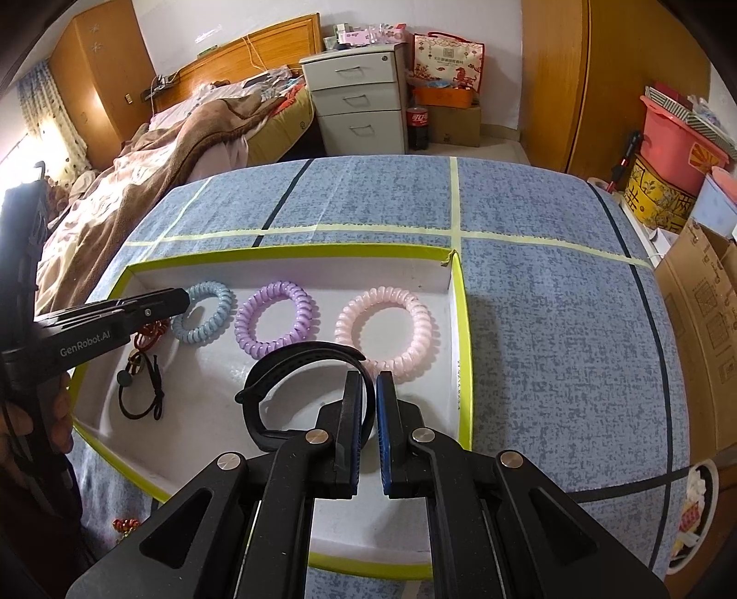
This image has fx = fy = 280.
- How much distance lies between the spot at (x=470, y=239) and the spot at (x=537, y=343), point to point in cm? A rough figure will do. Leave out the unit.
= 9
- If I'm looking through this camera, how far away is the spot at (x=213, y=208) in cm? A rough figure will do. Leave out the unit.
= 27
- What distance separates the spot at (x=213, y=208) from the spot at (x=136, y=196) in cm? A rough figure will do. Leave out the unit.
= 53
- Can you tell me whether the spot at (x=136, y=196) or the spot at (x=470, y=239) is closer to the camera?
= spot at (x=470, y=239)
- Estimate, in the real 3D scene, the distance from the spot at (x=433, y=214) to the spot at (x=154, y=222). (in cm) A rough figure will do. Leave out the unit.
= 35
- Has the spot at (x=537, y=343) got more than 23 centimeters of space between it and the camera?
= no
